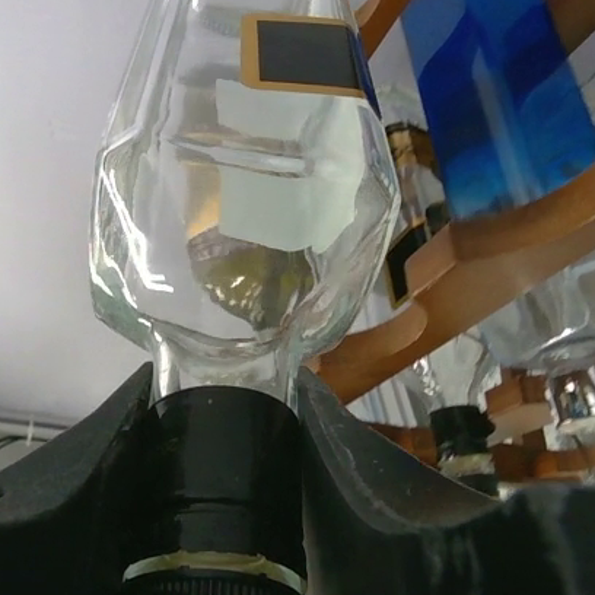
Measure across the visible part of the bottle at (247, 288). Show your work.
Real size ~ 5.7 cm
Opposite edges: (91, 286), (367, 290)
Size in pixels = sqrt((367 - 91)**2 + (290 - 286)**2) = 276 px
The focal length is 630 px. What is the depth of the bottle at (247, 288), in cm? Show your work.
Distance from the camera = focal length * real size / size in pixels = 630 * 5.7 / 276 = 13.0 cm
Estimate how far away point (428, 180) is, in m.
0.406
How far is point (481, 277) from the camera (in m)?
0.209
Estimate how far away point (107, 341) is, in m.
0.760
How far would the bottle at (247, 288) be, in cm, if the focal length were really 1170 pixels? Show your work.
Distance from the camera = focal length * real size / size in pixels = 1170 * 5.7 / 276 = 24.2 cm
